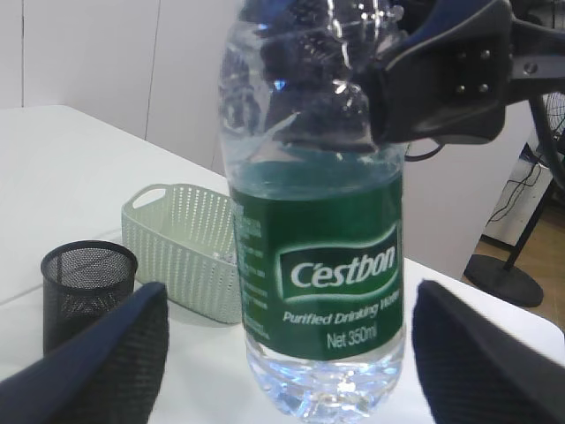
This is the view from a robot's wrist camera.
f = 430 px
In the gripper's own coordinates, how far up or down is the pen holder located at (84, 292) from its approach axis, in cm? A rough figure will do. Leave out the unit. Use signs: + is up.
-14
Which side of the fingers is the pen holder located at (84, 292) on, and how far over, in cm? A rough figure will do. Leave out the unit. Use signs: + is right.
-18
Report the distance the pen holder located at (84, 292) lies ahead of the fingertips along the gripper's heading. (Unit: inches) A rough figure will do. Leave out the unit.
9
